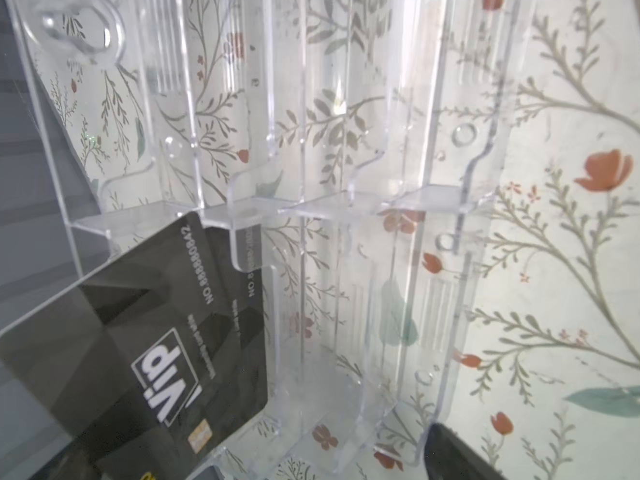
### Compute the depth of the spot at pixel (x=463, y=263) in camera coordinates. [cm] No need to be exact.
14

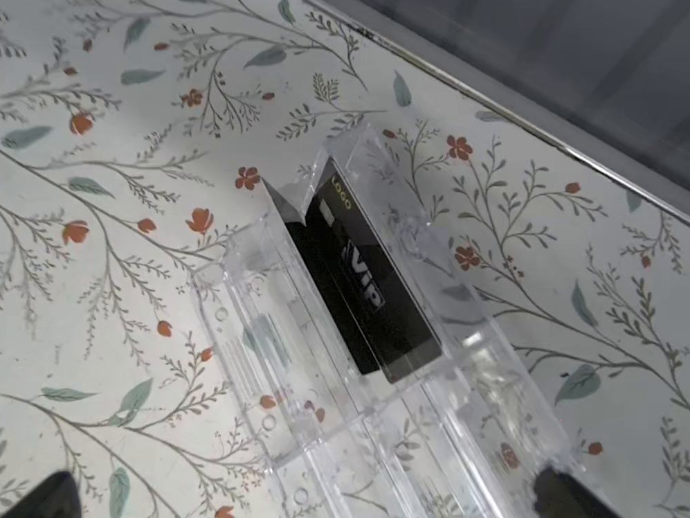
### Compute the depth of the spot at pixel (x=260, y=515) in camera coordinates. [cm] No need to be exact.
24

